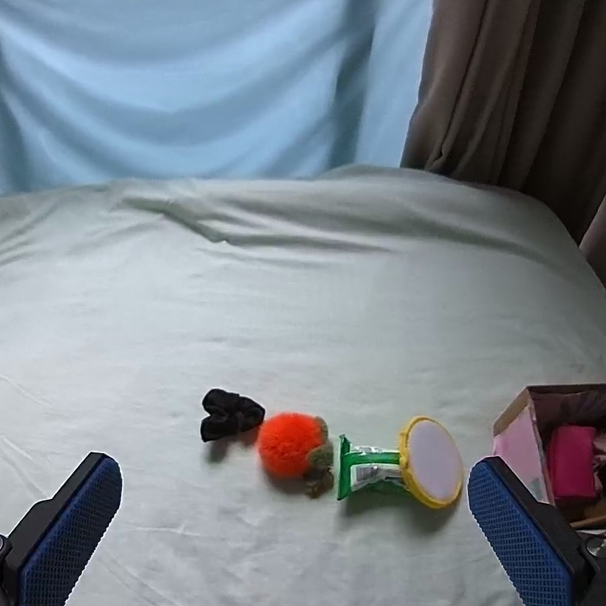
Would sliding the crinkly green packet @ (367,475) rightward in the image start closing the horizontal gap to the black scrunchie?
a) no
b) yes
a) no
Asked to hand over the left-hand one of the two as seen in the picture, which would you give, the black scrunchie or the crinkly green packet @ (367,475)?
a) the crinkly green packet
b) the black scrunchie
b) the black scrunchie
